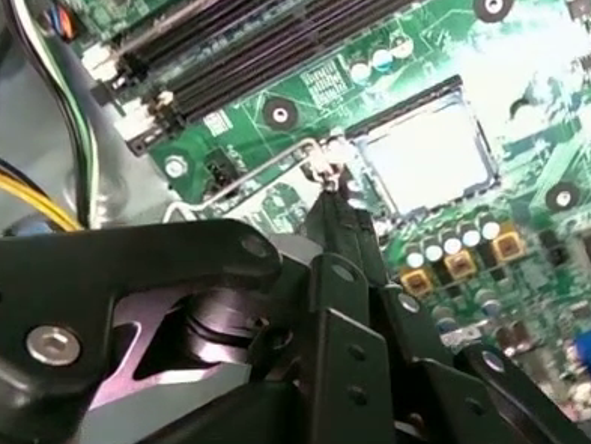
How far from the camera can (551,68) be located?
19.4cm

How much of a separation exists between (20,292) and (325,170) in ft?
0.486

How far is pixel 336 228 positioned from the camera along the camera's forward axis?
0.491 feet

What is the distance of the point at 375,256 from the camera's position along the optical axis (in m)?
0.146

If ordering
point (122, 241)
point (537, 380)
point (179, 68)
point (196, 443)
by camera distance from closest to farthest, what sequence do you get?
point (196, 443) < point (122, 241) < point (179, 68) < point (537, 380)

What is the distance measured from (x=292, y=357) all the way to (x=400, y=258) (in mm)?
143

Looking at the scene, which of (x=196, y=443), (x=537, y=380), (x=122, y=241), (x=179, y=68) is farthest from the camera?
(x=537, y=380)

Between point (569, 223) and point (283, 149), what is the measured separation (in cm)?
10.9

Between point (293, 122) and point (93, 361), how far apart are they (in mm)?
148

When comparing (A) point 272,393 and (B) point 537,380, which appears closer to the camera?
(A) point 272,393

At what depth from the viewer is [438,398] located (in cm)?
9.1

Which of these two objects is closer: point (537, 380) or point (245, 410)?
point (245, 410)

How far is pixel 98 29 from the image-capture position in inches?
7.72

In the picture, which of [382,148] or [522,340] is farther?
[522,340]

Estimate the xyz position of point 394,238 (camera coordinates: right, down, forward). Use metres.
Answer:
(0.038, 0.007, 0.229)

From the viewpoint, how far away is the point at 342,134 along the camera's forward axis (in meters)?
0.210

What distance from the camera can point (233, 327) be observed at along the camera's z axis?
4.44 inches

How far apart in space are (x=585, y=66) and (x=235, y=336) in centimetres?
14.8

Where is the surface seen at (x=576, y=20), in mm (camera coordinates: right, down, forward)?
(86, -61, 185)

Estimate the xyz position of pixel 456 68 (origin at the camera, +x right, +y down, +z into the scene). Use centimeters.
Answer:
(5.2, -4.9, 19.6)

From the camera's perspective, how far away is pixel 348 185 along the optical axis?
217 mm

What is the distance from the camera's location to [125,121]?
19.2 cm

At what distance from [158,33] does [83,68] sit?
0.044 metres
